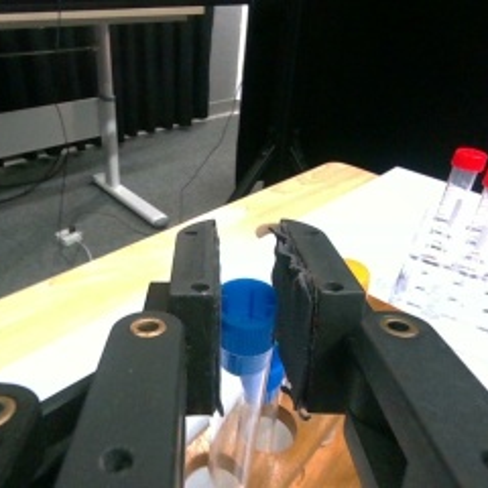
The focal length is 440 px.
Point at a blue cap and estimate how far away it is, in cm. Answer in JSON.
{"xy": [249, 301], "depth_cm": 9.0}
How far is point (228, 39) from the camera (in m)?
2.608
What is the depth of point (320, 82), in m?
1.375
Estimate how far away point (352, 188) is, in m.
0.602
